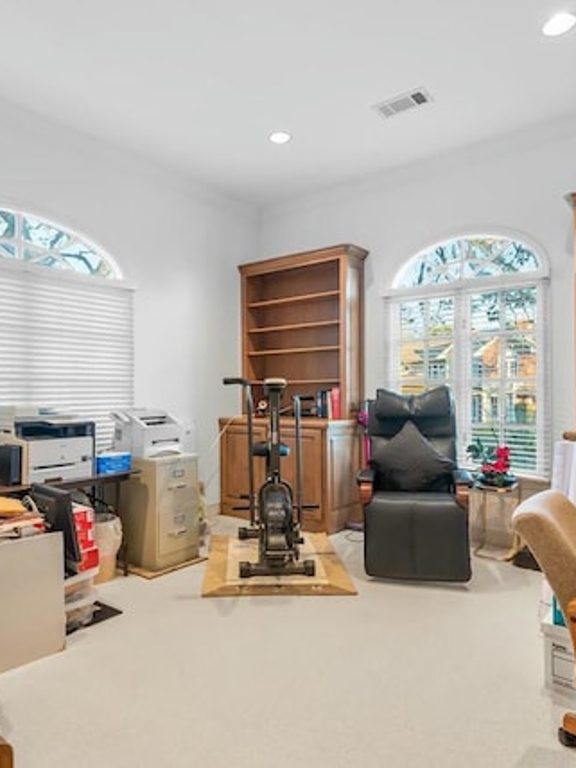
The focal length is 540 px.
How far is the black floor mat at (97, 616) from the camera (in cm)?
285.2
